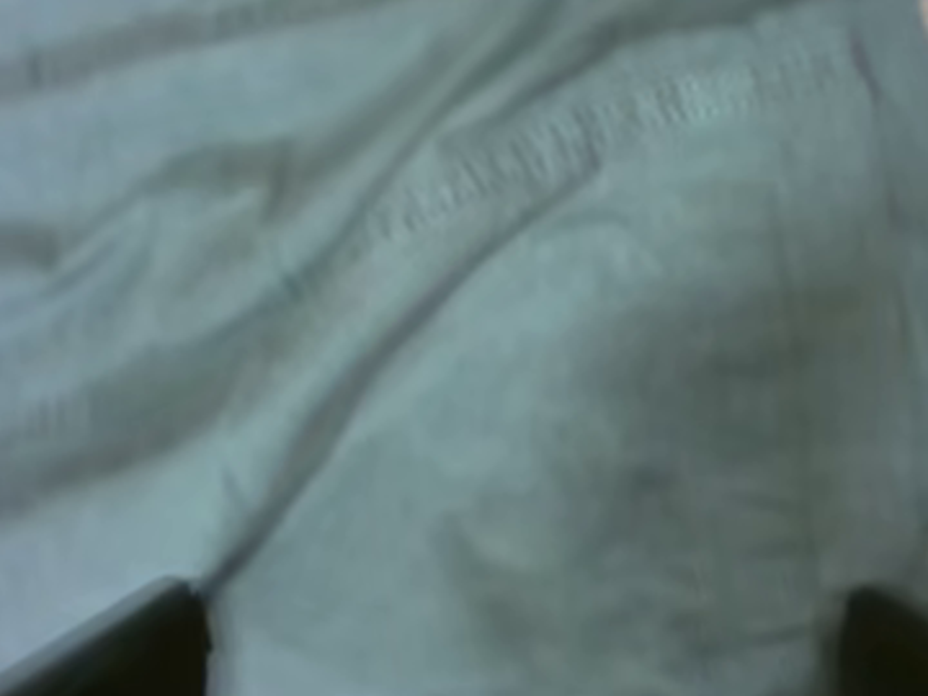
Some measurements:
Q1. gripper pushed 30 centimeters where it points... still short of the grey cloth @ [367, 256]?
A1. nope

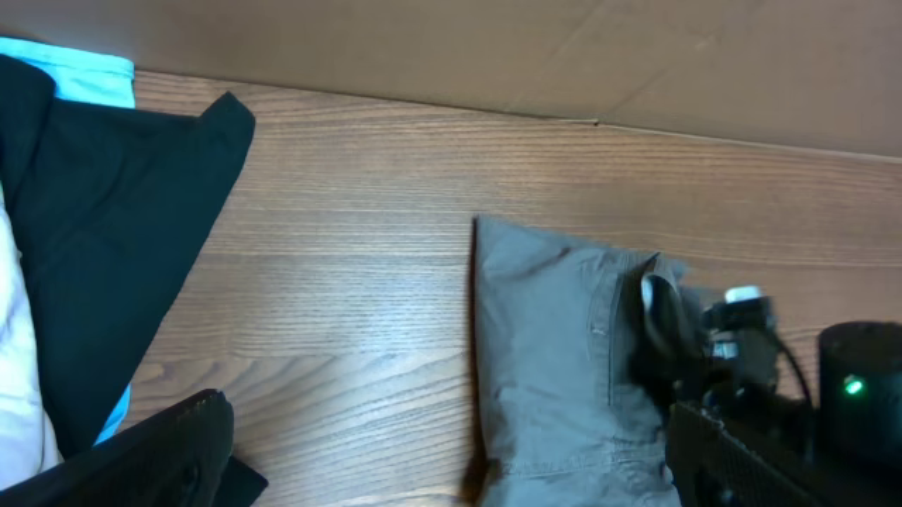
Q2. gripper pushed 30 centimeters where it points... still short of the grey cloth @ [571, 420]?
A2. nope

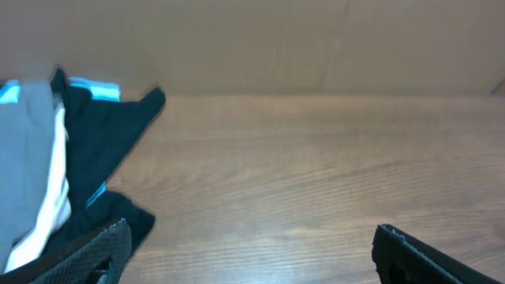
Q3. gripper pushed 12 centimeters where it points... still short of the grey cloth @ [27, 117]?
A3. yep

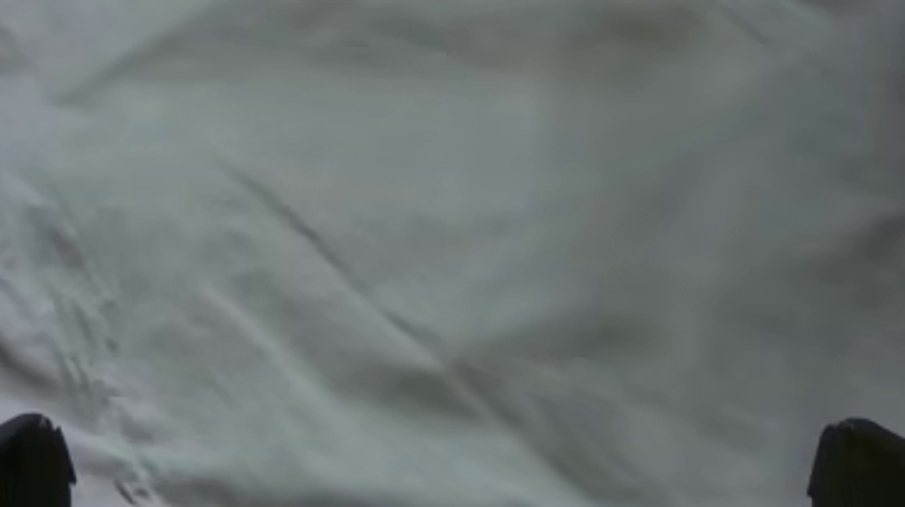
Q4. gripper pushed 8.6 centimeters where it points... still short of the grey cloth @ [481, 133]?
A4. yep

